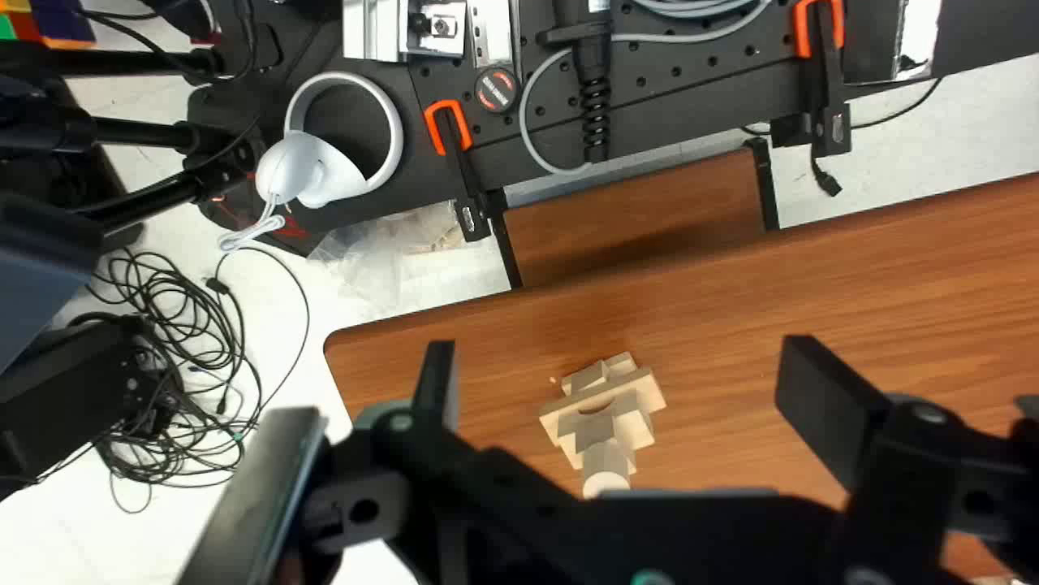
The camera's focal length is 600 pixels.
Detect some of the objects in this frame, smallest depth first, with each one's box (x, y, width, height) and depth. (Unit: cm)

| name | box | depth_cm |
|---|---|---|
| wooden block | [582, 440, 48, 58] | 35.8 |
| wooden block | [609, 392, 46, 57] | 40.7 |
| orange black clamp | [424, 100, 67, 141] | 45.4 |
| wooden block | [562, 361, 48, 35] | 46.0 |
| wooden block | [605, 352, 32, 24] | 47.4 |
| clear plastic bag | [308, 202, 156, 108] | 117.4 |
| black cable bundle | [87, 248, 223, 266] | 148.0 |

